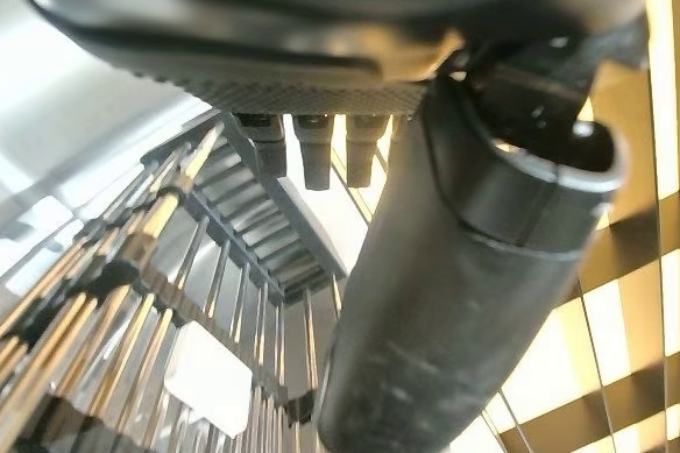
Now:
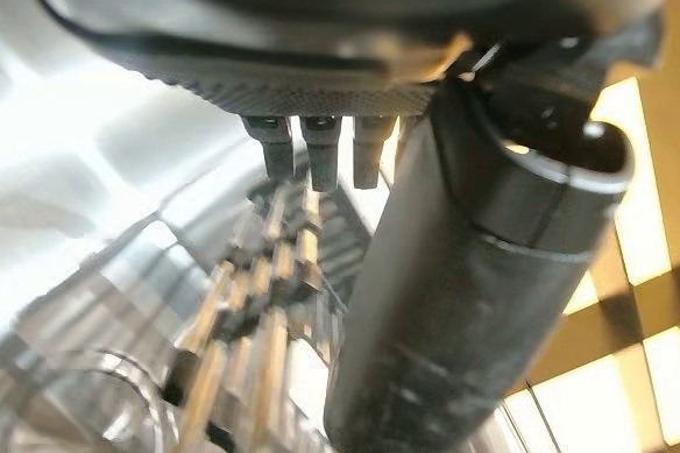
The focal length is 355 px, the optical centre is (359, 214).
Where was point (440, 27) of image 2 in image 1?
on the gripper
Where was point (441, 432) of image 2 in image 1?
on the gripper
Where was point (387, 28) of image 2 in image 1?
on the gripper
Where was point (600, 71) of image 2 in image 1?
on the gripper
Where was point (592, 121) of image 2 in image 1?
on the gripper
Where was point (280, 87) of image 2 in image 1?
on the gripper
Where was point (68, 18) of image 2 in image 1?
on the gripper
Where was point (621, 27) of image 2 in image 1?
on the gripper
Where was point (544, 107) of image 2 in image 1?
on the gripper
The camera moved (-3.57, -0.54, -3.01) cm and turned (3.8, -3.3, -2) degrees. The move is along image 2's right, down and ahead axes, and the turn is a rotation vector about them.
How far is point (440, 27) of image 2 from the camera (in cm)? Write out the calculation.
In image 1: it moves with the camera, so can't triangulate
Estimated depth ≈ 4.9 cm
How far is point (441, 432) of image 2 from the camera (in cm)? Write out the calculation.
In image 1: it moves with the camera, so can't triangulate
Estimated depth ≈ 7.5 cm
